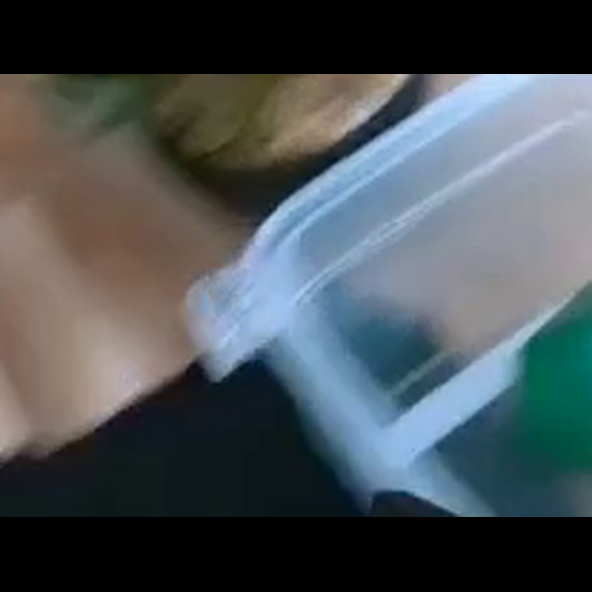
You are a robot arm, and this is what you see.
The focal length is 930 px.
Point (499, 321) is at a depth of 30.4 cm.
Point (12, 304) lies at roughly 33.5 cm from the camera.
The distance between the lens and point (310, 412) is 28.5 cm.
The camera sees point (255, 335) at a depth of 30.5 cm.
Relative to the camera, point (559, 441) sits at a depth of 26.8 cm.
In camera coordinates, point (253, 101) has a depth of 28.0 cm.
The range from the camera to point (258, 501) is 27.1 cm.
